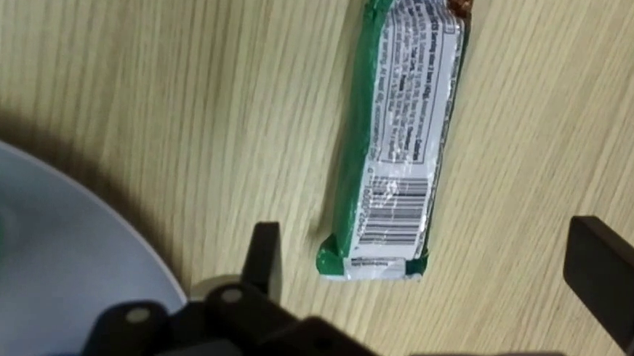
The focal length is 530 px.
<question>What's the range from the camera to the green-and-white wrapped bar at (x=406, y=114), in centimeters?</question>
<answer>20.9</answer>
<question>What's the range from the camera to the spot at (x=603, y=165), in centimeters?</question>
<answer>26.0</answer>
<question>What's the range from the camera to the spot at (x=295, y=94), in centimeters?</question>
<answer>22.8</answer>
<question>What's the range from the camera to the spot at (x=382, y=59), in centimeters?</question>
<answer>20.1</answer>
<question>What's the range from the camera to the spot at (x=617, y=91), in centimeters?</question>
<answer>24.7</answer>
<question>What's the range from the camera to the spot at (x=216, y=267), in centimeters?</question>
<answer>25.3</answer>
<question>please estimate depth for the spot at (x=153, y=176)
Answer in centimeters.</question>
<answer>23.3</answer>
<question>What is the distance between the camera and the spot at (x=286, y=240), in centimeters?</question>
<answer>25.3</answer>
